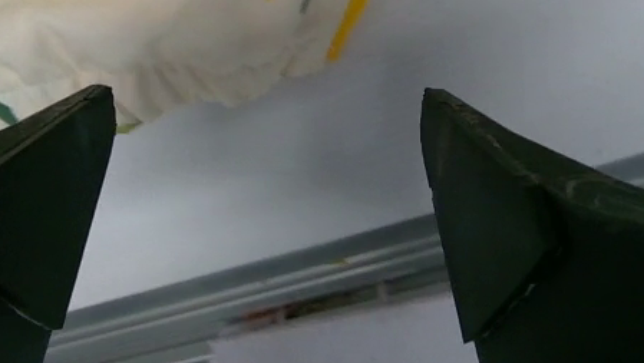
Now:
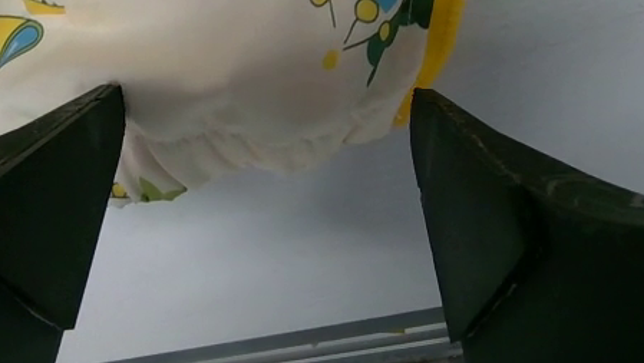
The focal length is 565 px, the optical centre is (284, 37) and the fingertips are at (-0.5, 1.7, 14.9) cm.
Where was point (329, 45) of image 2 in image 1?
out of view
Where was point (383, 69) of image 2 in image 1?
[316, 0]
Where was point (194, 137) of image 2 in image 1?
[147, 70]
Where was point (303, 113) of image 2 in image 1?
[245, 43]
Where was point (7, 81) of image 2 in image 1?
out of view
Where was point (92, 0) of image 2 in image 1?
out of view
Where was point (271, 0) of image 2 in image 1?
out of view
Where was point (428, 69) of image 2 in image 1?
[355, 3]
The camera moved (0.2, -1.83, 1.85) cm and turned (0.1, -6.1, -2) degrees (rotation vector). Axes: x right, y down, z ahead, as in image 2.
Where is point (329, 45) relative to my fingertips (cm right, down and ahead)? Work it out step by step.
In image 1: out of view, so can't triangulate
Estimated depth ≈ 13.3 cm
Right of the camera = (x − centre x) × depth ÷ focal length = (329 − 284) × 13.3 ÷ 565 = 1.1 cm
Down from the camera = (y − centre y) × depth ÷ focal length = (45 − 37) × 13.3 ÷ 565 = 0.2 cm
From the fingertips = (right, down, depth) − fingertips = (1.1, 0.2, 13.3) − (-0.5, 1.7, 14.9) = (1.6, -1.5, -1.6) cm
If I closed now, would that point be between the fingertips? no
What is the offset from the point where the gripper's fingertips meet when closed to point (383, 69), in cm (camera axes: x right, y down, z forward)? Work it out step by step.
In image 1: (316, 0)
Lens distortion: small
With the camera's turn undone = (316, 0) rotated by (-0.1, 6.1, 2) degrees = (378, 3)
Parallax in y = 3 − 69 = -66 px
Pixels from centre = 3 − 37 = -34 px
Depth = (focal length × move down − pixels from centre × move ahead) ÷ parallax = (565 × (-1.83) − (-34) × 1.85) ÷ (-66) = (-1033.95 − (-62.9)) ÷ (-66) = -971.05 ÷ (-66) = 14.7 cm
Right of the camera = (x − centre x) × depth ÷ focal length = (383 − 284) × 14.7 ÷ 565 = 2.6 cm
Down from the camera = (y − centre y) × depth ÷ focal length = (69 − 37) × 14.7 ÷ 565 = 0.8 cm
From the fingertips = (right, down, depth) − fingertips = (2.6, 0.8, 14.7) − (-0.5, 1.7, 14.9) = (3.1, -0.9, -0.2) cm
If I closed now, would that point be between the fingertips? maybe
